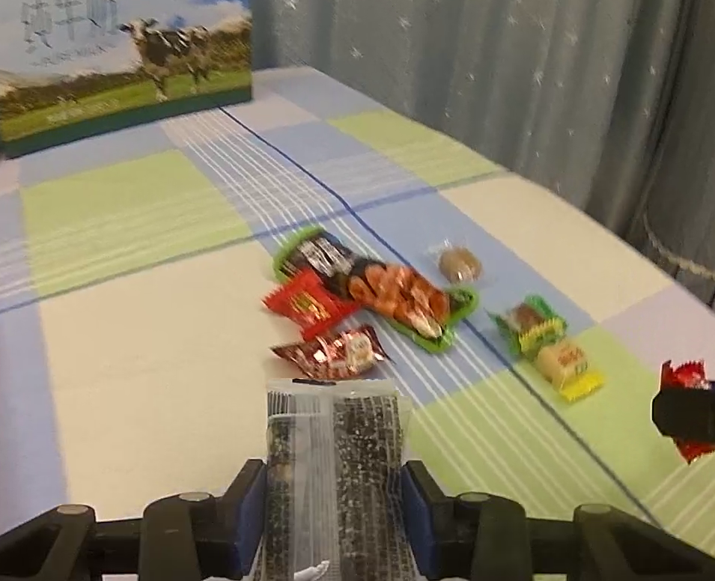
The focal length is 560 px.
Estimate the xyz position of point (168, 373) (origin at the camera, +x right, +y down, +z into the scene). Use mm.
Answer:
(-95, 40, 267)

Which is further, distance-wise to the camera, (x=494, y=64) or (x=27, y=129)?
(x=494, y=64)

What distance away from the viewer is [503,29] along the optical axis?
1.013m

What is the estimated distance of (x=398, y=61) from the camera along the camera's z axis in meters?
0.889

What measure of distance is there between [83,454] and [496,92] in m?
1.089

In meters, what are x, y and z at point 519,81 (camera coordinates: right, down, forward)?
(0.340, -0.440, 1.083)

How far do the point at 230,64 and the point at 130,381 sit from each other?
0.418 meters

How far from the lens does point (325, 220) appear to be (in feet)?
1.281

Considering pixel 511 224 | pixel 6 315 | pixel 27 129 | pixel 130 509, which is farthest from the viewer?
pixel 27 129

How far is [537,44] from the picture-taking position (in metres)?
1.032

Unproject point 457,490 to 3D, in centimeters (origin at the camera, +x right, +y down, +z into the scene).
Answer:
(4.3, 8.3, 22.1)

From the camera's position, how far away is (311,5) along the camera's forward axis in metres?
0.763

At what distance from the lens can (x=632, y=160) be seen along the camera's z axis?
1.270 meters

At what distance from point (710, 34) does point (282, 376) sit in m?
1.242

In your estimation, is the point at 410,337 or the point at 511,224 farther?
the point at 511,224

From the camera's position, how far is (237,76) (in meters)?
0.572

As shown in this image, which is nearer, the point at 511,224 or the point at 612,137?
the point at 511,224

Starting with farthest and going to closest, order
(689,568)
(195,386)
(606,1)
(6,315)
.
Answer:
(606,1) > (6,315) > (195,386) > (689,568)

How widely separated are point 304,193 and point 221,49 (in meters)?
0.246

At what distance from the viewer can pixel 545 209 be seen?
0.431 meters

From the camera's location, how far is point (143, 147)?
491 millimetres

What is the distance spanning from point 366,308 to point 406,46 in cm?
70.5

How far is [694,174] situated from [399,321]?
112.4cm
